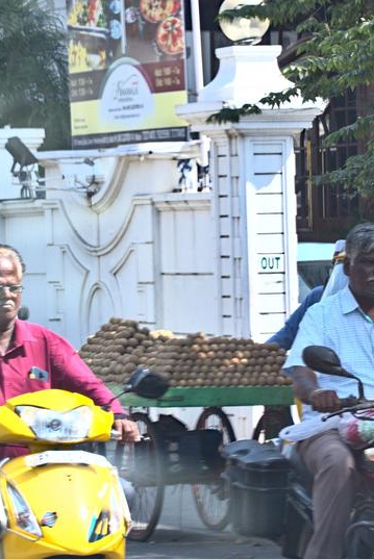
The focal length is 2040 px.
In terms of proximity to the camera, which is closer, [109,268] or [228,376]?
[228,376]

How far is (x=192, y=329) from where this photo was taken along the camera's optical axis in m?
18.1

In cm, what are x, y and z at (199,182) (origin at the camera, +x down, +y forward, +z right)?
(-90, 1906, 12)

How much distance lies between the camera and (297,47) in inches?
586

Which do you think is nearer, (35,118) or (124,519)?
(124,519)

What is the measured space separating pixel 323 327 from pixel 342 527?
31.6 inches

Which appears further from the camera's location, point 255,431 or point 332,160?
point 332,160

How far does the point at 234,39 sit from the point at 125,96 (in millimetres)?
8041

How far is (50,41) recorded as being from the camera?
96.4ft

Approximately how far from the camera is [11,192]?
2331 centimetres

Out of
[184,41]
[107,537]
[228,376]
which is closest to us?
[107,537]

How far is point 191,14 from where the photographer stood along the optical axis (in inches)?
1082

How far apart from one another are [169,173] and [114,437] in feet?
38.8

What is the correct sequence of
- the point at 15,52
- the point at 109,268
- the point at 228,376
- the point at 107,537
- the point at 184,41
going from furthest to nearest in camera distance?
the point at 15,52
the point at 184,41
the point at 109,268
the point at 228,376
the point at 107,537

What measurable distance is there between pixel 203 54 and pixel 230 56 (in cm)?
1346

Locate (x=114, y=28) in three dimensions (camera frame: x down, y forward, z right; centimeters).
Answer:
(-309, 2504, -90)

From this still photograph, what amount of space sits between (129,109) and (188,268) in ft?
21.8

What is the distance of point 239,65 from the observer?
652 inches

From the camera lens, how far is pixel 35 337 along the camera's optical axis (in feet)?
24.4

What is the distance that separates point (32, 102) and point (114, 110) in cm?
449

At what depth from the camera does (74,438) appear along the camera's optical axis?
6759 mm

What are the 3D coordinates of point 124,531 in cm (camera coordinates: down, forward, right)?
(83, 676, -20)

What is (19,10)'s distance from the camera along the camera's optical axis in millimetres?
28914
